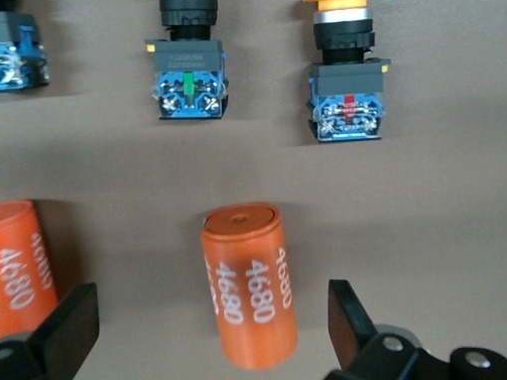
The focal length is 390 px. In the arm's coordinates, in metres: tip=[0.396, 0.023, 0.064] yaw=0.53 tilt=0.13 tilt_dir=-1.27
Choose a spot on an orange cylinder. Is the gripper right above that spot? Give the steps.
Orange cylinder: at (251, 286)
Spot straight below the gripper: (221, 251)
Error right in the image ≈ 0.014 m
Error up in the image ≈ -0.019 m
Image right, in the arm's axes = (cos(yaw), sin(yaw)) = (cos(0.53), sin(0.53)) = (0.863, 0.506)
Image up, in the arm's axes = (-sin(yaw), cos(yaw)) = (-0.506, 0.863)
Move = error right × image right + error up × image up = 0.014 × (0.863, 0.506) + (-0.019) × (-0.506, 0.863) = (0.022, -0.009) m
New position = tip + move = (0.396, 0.023) + (0.022, -0.009) = (0.418, 0.014) m
Length of the move = √(0.022² + (-0.009)²) = 0.024 m
Lined up (within 0.02 m)? 0.024 ≥ 0.02, so no
